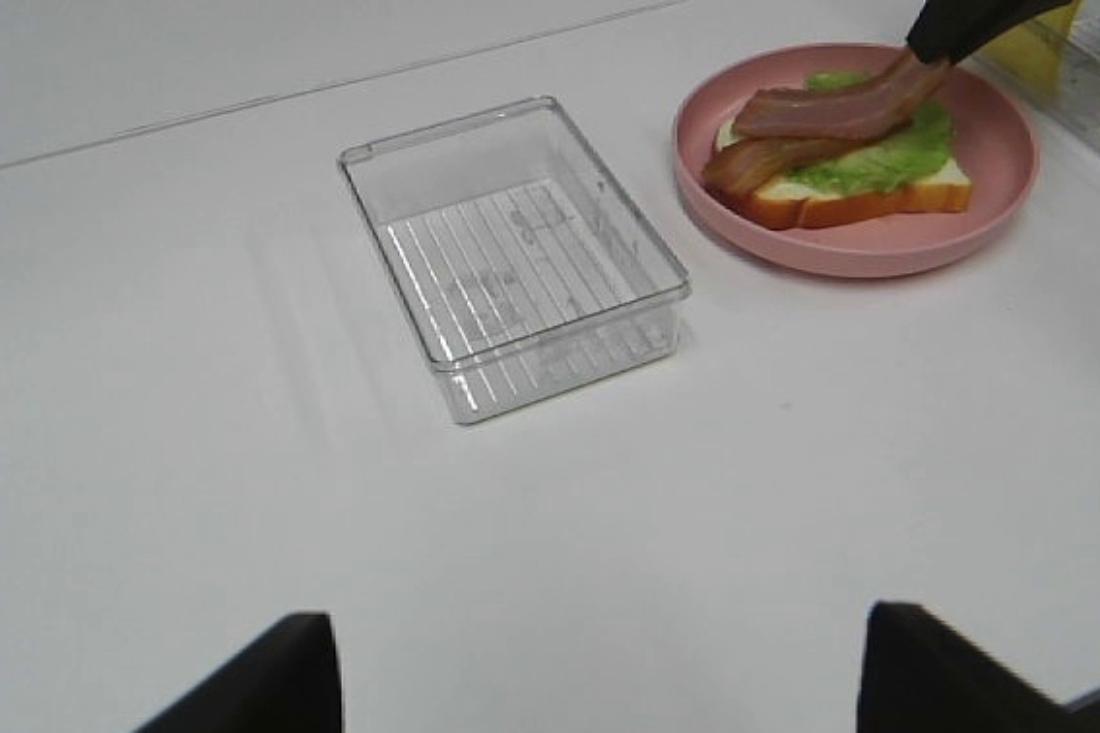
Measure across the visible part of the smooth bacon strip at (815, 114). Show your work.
Real span ≈ 11.3 cm
Edge pixels: (743, 135), (943, 79)
Apparent span = sqrt((943 - 743)^2 + (135 - 79)^2) = 208 px
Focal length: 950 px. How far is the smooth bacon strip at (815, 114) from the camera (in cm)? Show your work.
Distance from the camera = focal length * real span / apparent span = 950 * 11.3 / 208 = 51.6 cm
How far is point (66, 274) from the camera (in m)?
0.556
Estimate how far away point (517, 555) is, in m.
0.421
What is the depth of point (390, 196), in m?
0.568
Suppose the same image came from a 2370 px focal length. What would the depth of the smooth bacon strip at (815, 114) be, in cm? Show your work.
Distance from the camera = focal length * real span / apparent span = 2370 * 11.3 / 208 = 128.8 cm
